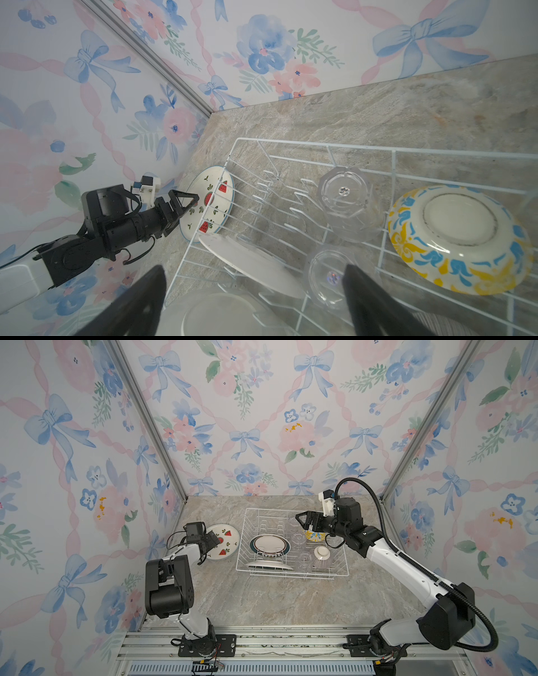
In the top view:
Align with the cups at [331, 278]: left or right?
right
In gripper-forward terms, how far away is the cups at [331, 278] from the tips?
about 7.2cm
